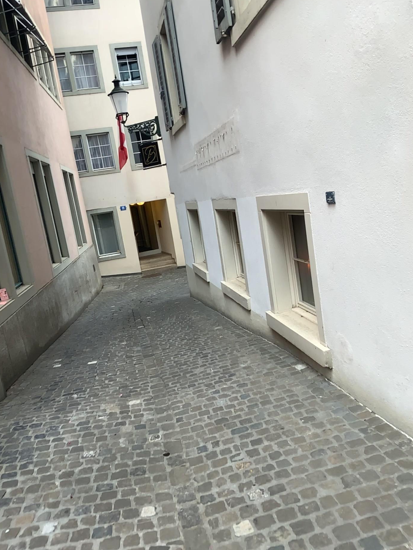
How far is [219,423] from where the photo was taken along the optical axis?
10.9ft

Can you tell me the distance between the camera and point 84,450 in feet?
10.5

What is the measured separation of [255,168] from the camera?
175 inches

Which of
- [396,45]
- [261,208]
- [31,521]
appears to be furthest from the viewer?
[261,208]

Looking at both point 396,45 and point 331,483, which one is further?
point 331,483

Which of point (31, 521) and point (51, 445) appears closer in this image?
point (31, 521)

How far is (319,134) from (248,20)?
4.75 ft

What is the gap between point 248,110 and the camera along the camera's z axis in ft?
14.0

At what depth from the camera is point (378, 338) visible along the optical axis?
9.16 ft

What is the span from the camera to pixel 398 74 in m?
2.13

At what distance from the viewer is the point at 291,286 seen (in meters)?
4.57

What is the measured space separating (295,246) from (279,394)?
4.77 ft

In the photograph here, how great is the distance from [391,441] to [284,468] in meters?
0.61

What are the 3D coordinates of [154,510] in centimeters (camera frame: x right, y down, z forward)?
(-27, 121, 247)

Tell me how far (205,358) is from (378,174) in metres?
3.00

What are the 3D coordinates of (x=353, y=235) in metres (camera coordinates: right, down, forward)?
(0.88, -0.24, 2.86)

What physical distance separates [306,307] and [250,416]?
134 cm

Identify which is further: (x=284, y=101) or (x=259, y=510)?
(x=284, y=101)

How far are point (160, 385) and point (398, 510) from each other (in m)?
2.55

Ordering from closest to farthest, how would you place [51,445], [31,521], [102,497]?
[31,521] → [102,497] → [51,445]

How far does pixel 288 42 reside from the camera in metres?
3.17

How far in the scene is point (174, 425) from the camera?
3.41 meters

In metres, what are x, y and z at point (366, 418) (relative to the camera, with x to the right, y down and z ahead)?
(0.99, 0.88, 2.94)
